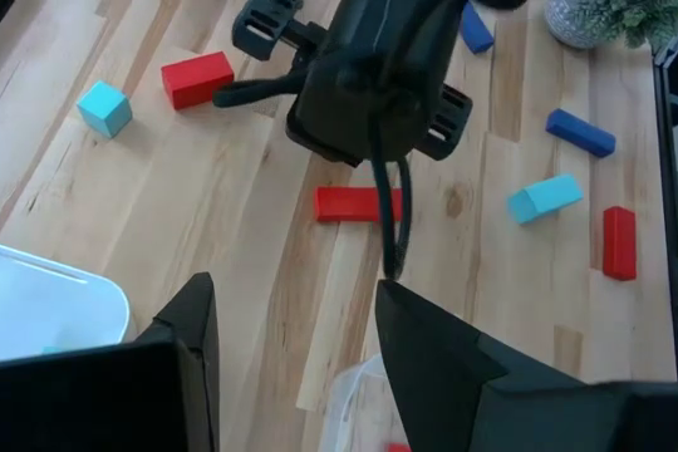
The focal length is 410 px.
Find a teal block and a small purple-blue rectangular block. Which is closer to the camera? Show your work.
Teal block: pixel (104, 106), depth ~ 34.0 cm
Small purple-blue rectangular block: pixel (566, 126), depth ~ 45.2 cm
Depths: 34.0 < 45.2
Closer: teal block
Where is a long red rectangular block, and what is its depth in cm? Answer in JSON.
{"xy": [344, 202], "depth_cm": 37.0}
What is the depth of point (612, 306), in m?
0.40
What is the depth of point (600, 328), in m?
0.39
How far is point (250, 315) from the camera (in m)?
0.34
